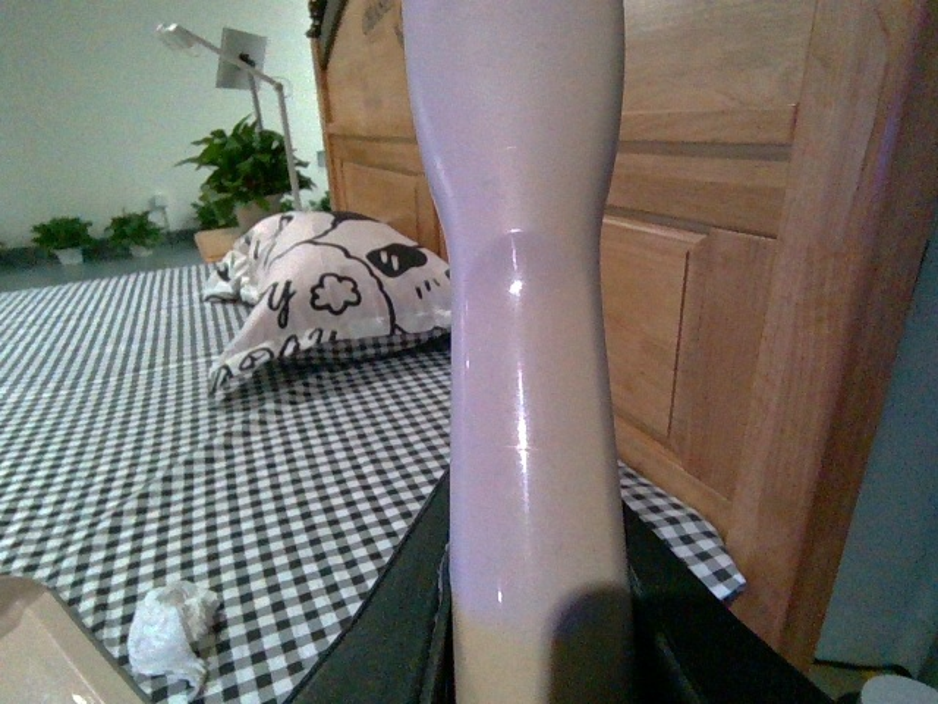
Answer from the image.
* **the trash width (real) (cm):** 5.8
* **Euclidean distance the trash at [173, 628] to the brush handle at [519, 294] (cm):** 43.4
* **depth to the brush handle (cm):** 8.4
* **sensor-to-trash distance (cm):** 40.5
